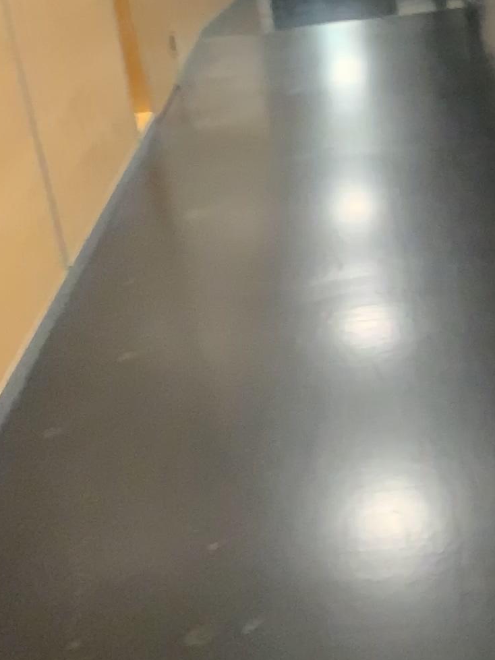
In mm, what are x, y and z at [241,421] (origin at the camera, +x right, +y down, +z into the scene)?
(-17, 236, 2820)

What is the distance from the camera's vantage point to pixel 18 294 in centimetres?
335

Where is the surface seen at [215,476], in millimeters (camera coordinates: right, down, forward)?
(-75, 349, 2594)

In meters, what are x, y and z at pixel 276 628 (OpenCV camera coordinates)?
(0.06, 0.57, 2.08)

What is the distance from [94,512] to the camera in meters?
2.53

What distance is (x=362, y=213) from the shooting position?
407cm

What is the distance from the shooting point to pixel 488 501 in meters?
2.33

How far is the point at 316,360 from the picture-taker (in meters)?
3.06

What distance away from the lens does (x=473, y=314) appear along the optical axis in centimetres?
317

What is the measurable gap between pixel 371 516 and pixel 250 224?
2.01 meters

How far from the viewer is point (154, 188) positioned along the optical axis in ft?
15.5

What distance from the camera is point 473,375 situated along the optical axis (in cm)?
285

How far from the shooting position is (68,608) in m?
2.23
